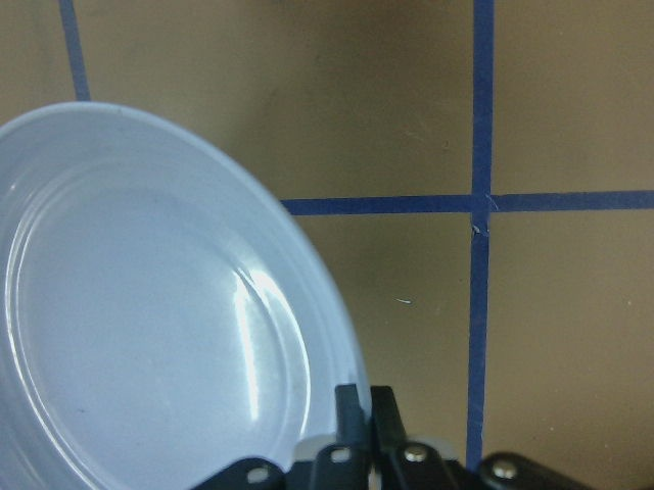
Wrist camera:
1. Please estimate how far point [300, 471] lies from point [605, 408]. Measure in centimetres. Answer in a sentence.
Measured point to point, point [300, 471] and point [605, 408] are 24.1 centimetres apart.
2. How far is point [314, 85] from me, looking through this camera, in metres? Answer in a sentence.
The z-distance from the camera to point [314, 85] is 0.265 metres.
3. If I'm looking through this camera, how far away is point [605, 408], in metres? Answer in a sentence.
The camera sees point [605, 408] at a depth of 0.279 metres.
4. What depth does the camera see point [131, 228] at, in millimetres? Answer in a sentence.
The camera sees point [131, 228] at a depth of 180 millimetres.
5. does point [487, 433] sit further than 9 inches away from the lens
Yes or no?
yes
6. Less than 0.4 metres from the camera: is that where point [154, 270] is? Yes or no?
yes
